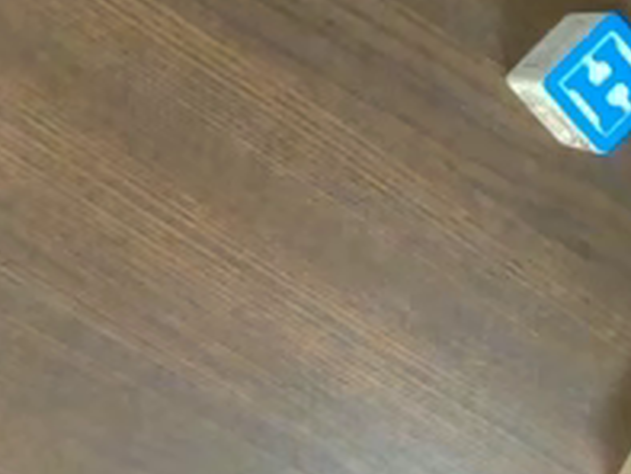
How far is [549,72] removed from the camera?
0.984 ft

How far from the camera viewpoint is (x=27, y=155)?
0.308 m

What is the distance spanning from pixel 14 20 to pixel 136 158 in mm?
53

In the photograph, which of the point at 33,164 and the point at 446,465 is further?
the point at 446,465

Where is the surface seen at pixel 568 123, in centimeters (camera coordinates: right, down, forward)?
(7.4, -3.3, 30.9)

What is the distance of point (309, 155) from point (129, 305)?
0.238 feet

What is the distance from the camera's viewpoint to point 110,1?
304 millimetres

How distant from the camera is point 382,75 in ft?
1.056

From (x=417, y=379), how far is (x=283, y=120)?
0.315 ft

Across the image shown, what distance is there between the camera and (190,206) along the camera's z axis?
31.9cm

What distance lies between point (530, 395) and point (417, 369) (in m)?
0.040

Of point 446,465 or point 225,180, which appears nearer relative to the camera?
point 225,180

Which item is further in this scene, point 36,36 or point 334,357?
point 334,357

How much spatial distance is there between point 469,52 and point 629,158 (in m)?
0.064

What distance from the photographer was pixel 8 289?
12.39 inches

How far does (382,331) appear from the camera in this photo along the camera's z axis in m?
0.337

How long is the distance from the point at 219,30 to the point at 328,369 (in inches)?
4.43

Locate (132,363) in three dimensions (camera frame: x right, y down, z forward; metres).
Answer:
(-0.058, 0.040, 0.325)

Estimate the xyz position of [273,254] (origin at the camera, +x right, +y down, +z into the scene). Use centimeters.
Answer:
(-1.3, 0.6, 32.6)

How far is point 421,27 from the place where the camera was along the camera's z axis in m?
0.321

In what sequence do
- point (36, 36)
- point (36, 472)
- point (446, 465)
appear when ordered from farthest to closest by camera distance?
point (446, 465), point (36, 472), point (36, 36)

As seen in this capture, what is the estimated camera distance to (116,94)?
1.016ft

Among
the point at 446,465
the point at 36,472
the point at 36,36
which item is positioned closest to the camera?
the point at 36,36
